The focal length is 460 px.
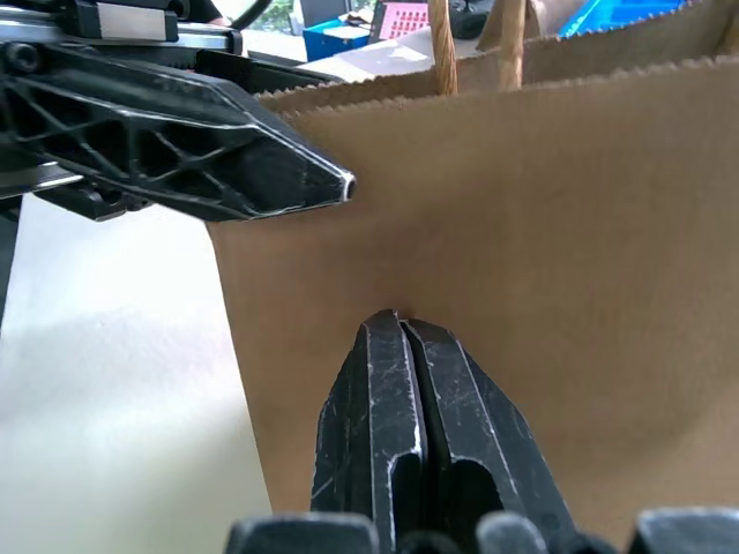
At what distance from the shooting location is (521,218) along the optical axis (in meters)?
0.090

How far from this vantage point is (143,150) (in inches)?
3.63

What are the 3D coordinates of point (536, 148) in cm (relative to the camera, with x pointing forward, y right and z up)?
(8.1, 3.1, 2.3)

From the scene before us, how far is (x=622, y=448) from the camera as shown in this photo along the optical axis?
10.6 centimetres

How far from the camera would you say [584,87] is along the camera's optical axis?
0.071 meters

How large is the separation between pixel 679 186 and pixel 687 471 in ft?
0.229

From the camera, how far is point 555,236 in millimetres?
91

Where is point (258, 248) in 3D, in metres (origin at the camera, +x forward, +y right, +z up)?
(0.104, -0.024, 0.006)

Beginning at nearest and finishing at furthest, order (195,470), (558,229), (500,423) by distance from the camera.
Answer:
(500,423)
(558,229)
(195,470)

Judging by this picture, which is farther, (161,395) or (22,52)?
(161,395)

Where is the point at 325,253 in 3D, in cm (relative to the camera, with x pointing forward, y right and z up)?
(10.1, -0.8, 0.5)

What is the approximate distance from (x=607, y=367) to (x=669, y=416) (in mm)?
21

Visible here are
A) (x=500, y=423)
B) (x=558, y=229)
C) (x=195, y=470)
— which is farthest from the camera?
(x=195, y=470)

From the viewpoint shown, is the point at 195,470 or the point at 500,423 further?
the point at 195,470

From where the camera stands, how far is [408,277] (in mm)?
94

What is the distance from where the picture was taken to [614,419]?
10.3 centimetres

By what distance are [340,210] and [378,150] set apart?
15mm

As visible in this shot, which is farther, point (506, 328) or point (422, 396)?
point (506, 328)

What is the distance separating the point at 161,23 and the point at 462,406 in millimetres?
120

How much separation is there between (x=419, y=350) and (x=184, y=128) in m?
0.062

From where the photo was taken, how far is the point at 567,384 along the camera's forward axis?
9.7 cm

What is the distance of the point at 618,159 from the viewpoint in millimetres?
81
